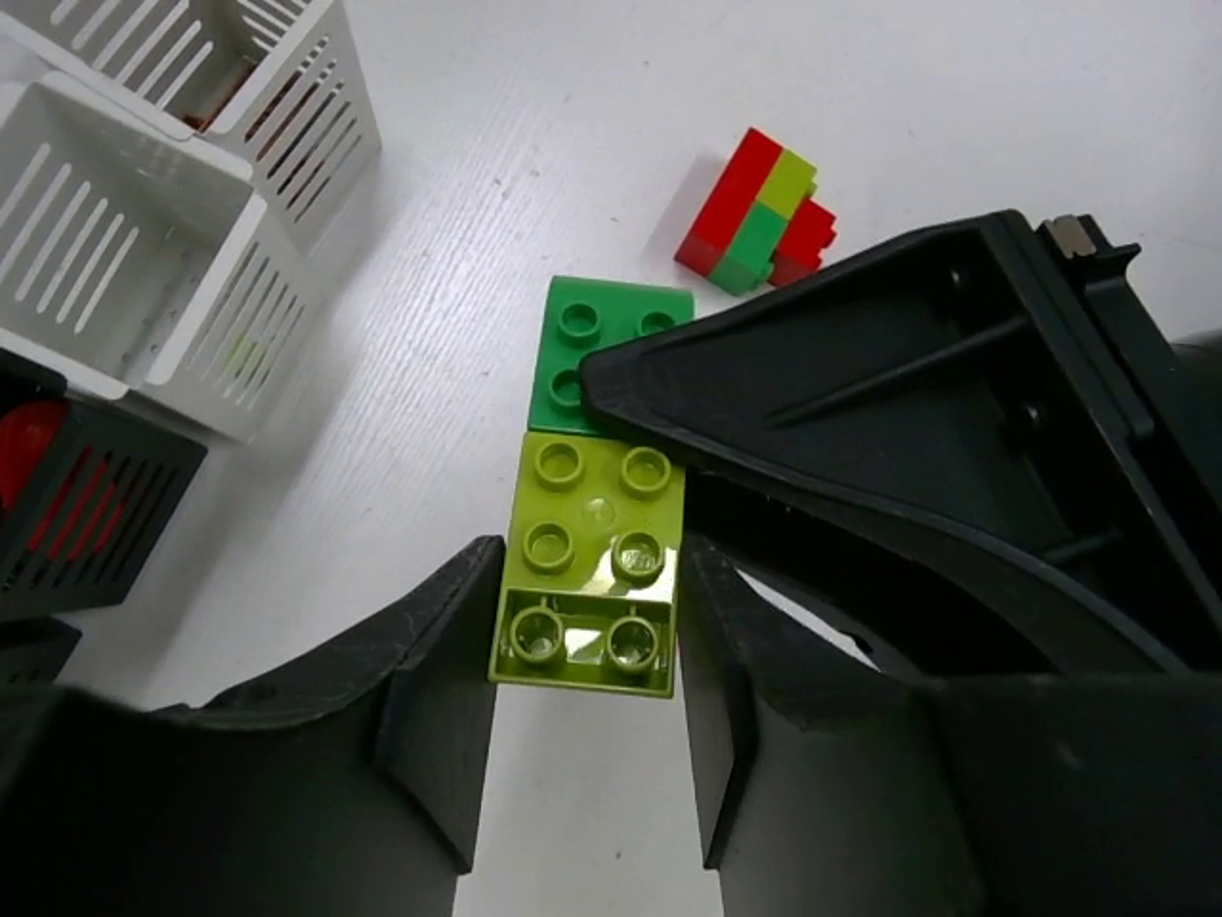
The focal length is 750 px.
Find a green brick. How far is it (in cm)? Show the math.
Pixel: (596, 526)
Edges: (580, 689), (604, 440)
Size in pixels = √((604 − 580)² + (689 − 440)²) = 250 px
Actual size ≈ 4.5 cm
Distance = focal length × actual size ÷ size in pixels = 750 × 4.5 ÷ 250 = 13.5 cm
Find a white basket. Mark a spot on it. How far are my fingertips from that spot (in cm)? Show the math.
Where the fingertips would meet: pixel (587, 550), depth ≈ 14.9 cm
White basket: pixel (155, 281), depth ≈ 32.7 cm
Forward = object depth − fingertip depth = 32.7 − 14.9 = 17.8 cm
Right of the fingertips ≈ -19.8 cm
Down from the fingertips ≈ -9.9 cm
Straight-line distance = √(forward² + right² + down²) = √(17.8² + (-19.8)² + (-9.9)²) = 28.4 cm
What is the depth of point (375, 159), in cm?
35.2
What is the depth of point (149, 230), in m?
0.316
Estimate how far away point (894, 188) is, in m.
0.395
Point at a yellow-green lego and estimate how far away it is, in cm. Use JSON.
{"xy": [791, 180], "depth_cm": 35.1}
